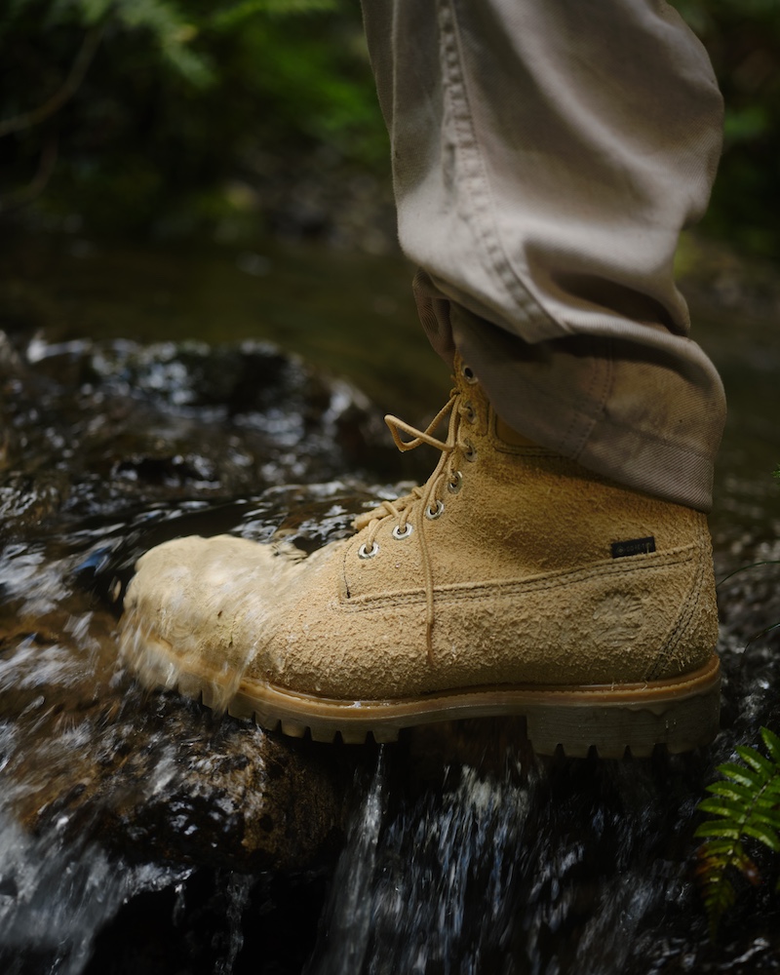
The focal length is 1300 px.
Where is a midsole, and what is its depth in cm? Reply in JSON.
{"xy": [487, 697], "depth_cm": 67.4}
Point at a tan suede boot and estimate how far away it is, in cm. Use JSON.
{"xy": [453, 609], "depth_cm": 66.0}
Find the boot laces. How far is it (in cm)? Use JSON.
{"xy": [422, 493], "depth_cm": 68.8}
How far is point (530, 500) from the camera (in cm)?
63.7
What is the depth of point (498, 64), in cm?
56.4
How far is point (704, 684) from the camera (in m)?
0.66
